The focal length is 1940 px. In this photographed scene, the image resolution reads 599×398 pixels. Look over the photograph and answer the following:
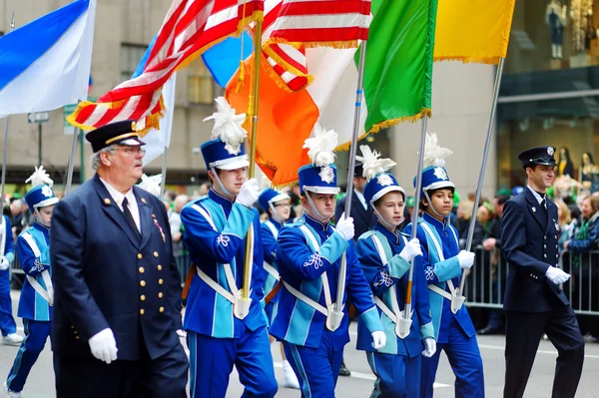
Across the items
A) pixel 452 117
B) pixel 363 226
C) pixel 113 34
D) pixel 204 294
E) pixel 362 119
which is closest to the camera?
pixel 204 294

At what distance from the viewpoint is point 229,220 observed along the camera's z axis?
38.3 feet

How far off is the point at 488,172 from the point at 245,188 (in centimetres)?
2568

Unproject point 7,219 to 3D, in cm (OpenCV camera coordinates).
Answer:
(-379, 27, 2524)

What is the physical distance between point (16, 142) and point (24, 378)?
37060 millimetres

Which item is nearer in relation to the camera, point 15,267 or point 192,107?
point 15,267

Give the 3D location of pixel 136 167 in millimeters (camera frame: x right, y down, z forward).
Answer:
(-865, -169, 10300)

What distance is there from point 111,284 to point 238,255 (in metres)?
2.33

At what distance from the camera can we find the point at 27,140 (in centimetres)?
5344

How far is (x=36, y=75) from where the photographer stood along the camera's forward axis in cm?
1647

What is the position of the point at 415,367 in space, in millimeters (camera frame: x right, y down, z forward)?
(791, 1148, 13232)

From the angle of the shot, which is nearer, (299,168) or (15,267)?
(299,168)

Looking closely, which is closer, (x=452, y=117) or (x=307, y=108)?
(x=307, y=108)

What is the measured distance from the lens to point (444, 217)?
574 inches

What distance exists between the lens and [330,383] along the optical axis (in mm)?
12370

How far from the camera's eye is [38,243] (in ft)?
59.5

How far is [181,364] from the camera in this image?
33.6 ft

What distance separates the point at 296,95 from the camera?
1573cm

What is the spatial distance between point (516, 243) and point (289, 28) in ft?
8.40

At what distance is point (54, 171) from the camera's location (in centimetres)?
5443

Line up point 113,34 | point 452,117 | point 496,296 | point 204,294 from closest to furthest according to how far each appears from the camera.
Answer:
point 204,294
point 496,296
point 452,117
point 113,34

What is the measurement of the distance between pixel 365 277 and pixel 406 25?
78.6 inches

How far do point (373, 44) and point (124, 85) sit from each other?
207cm
